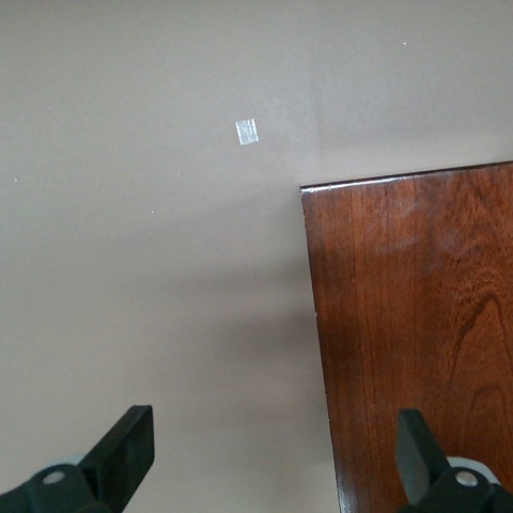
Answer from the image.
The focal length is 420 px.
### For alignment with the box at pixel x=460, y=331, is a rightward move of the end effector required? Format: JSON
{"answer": true}

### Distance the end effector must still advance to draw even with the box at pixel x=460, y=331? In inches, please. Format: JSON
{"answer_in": 8.2}

